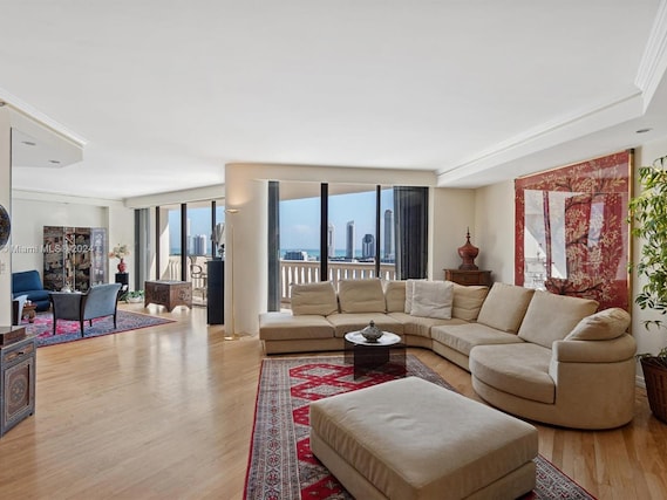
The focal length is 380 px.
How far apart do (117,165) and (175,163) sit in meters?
0.97

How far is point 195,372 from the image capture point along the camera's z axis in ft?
12.9

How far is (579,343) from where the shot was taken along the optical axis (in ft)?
9.48

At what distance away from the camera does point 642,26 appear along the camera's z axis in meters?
2.13

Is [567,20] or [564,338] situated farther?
[564,338]

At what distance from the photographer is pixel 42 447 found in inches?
96.5

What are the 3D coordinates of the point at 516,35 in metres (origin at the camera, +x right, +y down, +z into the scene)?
(1.05, -1.24, 2.21)

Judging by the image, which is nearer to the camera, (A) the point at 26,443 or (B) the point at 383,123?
(A) the point at 26,443

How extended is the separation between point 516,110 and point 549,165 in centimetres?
149

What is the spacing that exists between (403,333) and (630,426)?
7.84 feet

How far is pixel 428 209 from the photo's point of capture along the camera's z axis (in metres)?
6.43

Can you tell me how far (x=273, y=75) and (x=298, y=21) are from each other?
67 cm

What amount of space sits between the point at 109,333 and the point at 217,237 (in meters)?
2.27

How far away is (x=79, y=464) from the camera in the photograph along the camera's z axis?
228cm

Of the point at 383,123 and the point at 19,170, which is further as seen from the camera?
the point at 19,170

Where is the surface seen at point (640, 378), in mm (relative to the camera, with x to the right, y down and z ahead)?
(2943, 1239, 3733)

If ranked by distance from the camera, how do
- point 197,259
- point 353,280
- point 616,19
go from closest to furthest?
point 616,19
point 353,280
point 197,259

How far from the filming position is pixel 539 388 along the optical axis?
2885 mm

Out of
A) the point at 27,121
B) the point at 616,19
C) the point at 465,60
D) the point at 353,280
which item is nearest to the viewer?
the point at 616,19

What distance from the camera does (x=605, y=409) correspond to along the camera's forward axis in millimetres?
2822

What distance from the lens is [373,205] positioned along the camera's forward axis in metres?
6.51

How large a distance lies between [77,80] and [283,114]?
1608 millimetres

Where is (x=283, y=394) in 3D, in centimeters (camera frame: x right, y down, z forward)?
(-46, 131, 339)
